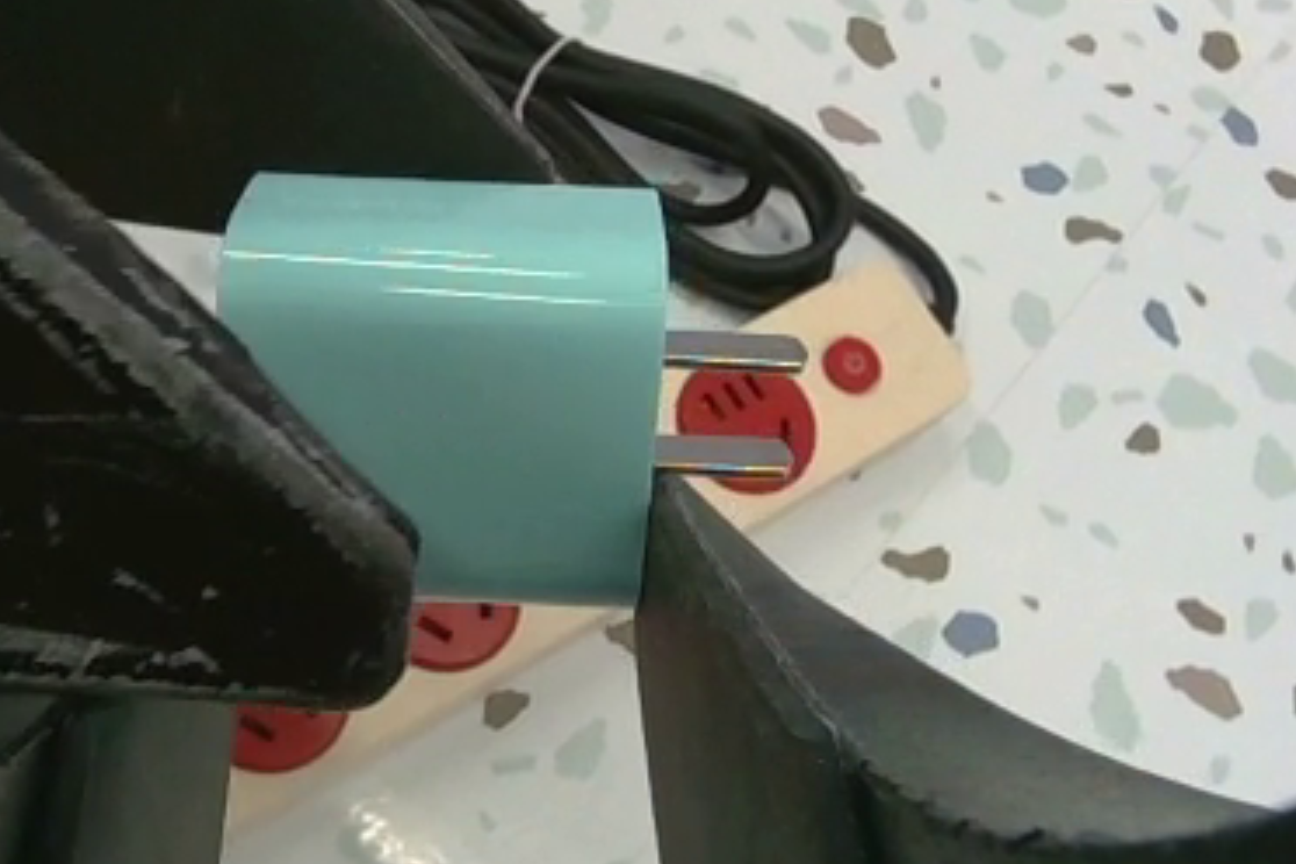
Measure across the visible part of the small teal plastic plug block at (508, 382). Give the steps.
True size ≈ 4.1 cm
Endpoints: (501, 599), (516, 185)
Size in the image = √((516 − 501)² + (599 − 185)²) = 414 px
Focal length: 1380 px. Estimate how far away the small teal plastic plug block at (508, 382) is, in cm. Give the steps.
Distance from the camera = focal length × true size ÷ size in the image = 1380 × 4.1 ÷ 414 = 13.7 cm
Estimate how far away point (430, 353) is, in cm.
12.7
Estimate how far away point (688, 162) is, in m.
0.418
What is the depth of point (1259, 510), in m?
0.390
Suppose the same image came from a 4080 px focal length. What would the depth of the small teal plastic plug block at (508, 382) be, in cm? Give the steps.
Distance from the camera = focal length × true size ÷ size in the image = 4080 × 4.1 ÷ 414 = 40.4 cm
